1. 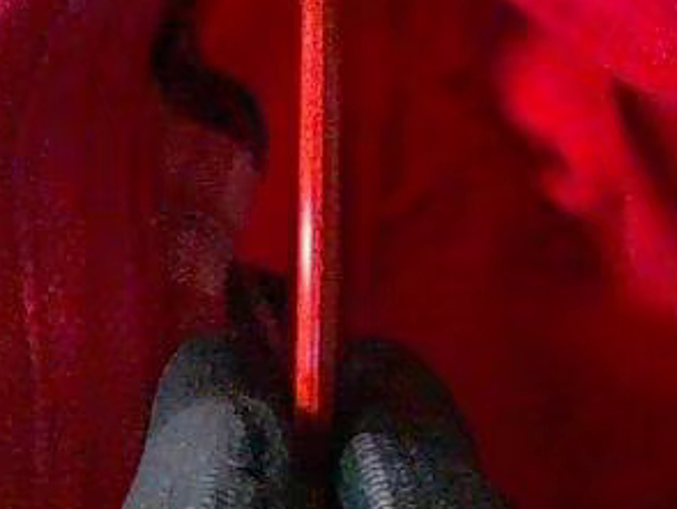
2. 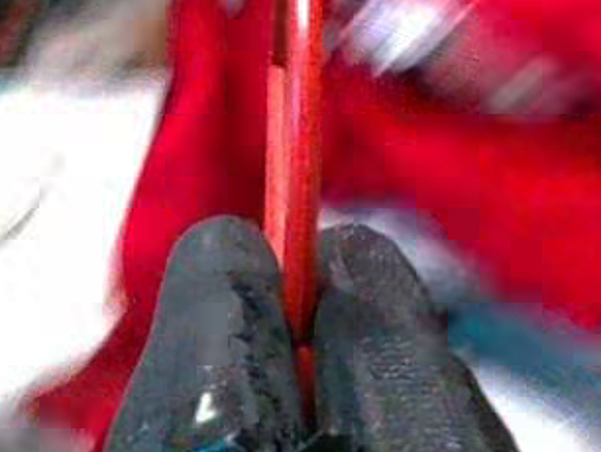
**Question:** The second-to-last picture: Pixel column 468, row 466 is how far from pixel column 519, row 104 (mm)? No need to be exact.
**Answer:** about 88 mm

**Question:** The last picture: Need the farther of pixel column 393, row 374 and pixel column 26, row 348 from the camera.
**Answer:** pixel column 26, row 348

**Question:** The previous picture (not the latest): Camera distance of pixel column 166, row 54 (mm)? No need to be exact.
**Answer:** about 124 mm

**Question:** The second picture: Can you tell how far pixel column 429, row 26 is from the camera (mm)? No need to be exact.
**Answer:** about 308 mm

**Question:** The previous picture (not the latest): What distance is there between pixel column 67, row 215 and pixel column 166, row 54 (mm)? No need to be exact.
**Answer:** about 26 mm

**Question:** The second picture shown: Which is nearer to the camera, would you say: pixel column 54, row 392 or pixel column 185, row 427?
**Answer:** pixel column 185, row 427

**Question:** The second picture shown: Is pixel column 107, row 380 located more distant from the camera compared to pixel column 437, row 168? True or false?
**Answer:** true

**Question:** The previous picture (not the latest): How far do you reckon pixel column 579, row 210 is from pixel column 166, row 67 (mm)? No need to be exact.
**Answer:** about 69 mm

